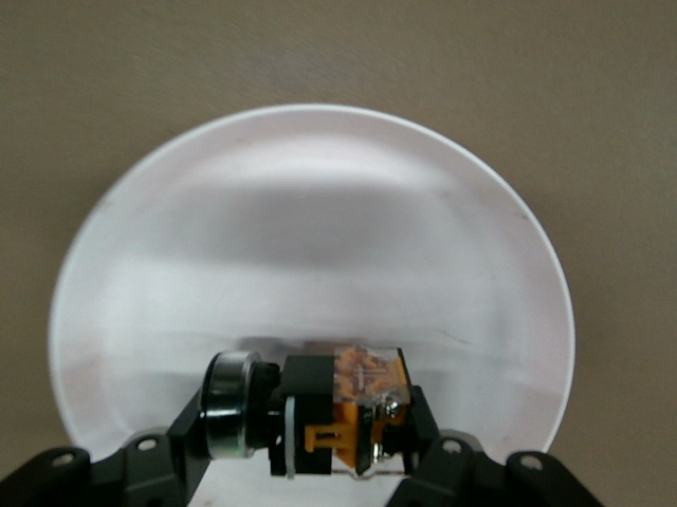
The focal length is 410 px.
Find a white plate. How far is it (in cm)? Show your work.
Position in the image: (282, 229)
Opposite edges: (59, 281), (565, 282)
Apparent size = √((565 - 59)² + (282 - 281)²) = 506 px
True size ≈ 17.1 cm
Distance = focal length · true size / apparent size = 410 · 17.1 / 506 = 13.9 cm
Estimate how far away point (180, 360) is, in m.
0.154
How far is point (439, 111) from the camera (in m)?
0.143
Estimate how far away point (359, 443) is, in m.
0.121
